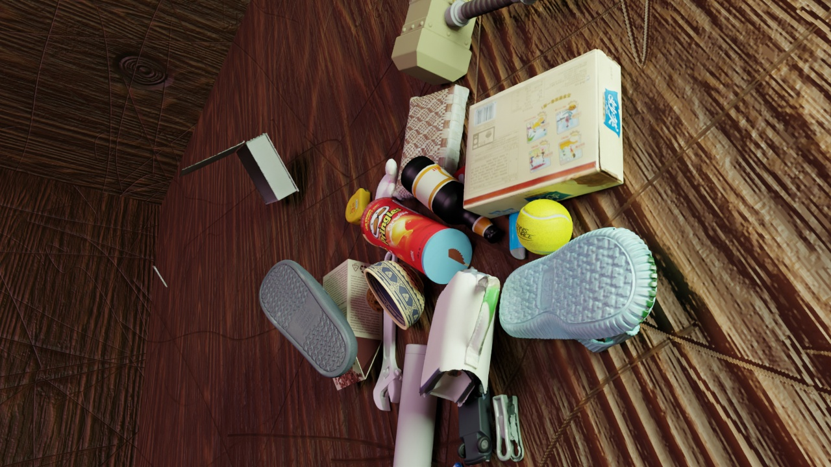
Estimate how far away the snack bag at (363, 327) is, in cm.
104.6
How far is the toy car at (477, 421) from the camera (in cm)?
74.9
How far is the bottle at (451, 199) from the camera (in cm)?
85.8
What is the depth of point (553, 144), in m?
0.714
